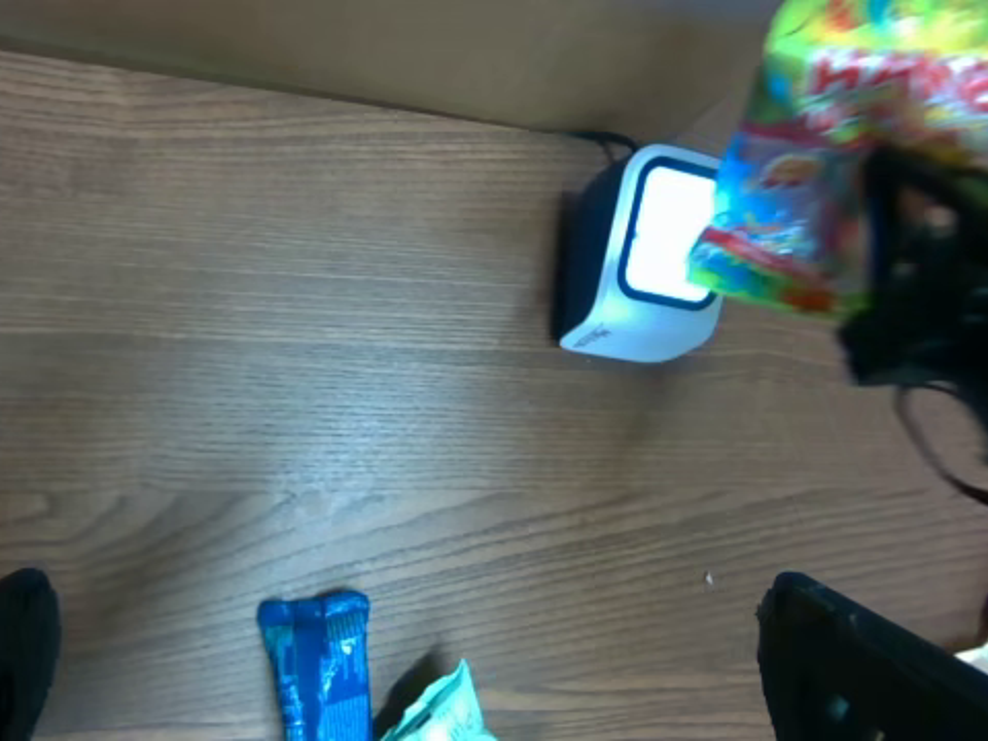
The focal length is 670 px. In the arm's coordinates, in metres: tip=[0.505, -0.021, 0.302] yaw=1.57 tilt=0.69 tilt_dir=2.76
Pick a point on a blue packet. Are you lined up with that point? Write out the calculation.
Blue packet: at (311, 628)
Spot straight below the gripper: (239, 519)
Error right in the picture ≈ 0.040 m
Error up in the picture ≈ -0.058 m
Picture right, in the arm's axes = (cos(yaw), sin(yaw)) = (cos(1.57), sin(1.57)) = (0.001, 1.000)
Picture up, in the arm's axes = (-sin(yaw), cos(yaw)) = (-1.000, 0.001)
Move = error right * picture right + error up * picture up = 0.040 * (0.001, 1.000) + (-0.058) * (-1.000, 0.001) = (0.058, 0.040) m
New position = tip + move = (0.505, -0.021) + (0.058, 0.040) = (0.563, 0.019) m
Length of the move = sqrt(0.058^2 + 0.040^2) = 0.070 m
Lined up (within 0.02 m)? 0.070 >= 0.02, so no
